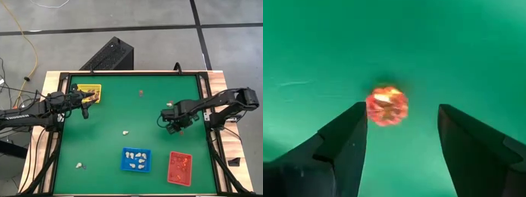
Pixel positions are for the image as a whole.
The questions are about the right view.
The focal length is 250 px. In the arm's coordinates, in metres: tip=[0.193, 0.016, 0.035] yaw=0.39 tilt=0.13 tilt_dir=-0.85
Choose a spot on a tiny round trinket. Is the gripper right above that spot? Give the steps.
Tiny round trinket: at (387, 106)
Going straight down, the gripper lands at: (397, 75)
Gap right in the picture ~ -0.005 m
Gap up in the picture ~ -0.018 m
Picture right, in the arm's axes = (cos(yaw), sin(yaw)) = (cos(0.39), sin(0.39)) = (0.925, 0.380)
Picture up, in the arm's axes = (-sin(yaw), cos(yaw)) = (-0.380, 0.925)
Move = gap right * picture right + gap up * picture up = -0.005 * (0.925, 0.380) + (-0.018) * (-0.380, 0.925) = (0.002, -0.019) m
New position = tip + move = (0.193, 0.016) + (0.002, -0.019) = (0.195, -0.003) m
Length of the move = sqrt(0.002**2 + (-0.019)**2) = 0.019 m
Lined up (within 0.02 m)? 0.019 < 0.02, so yes
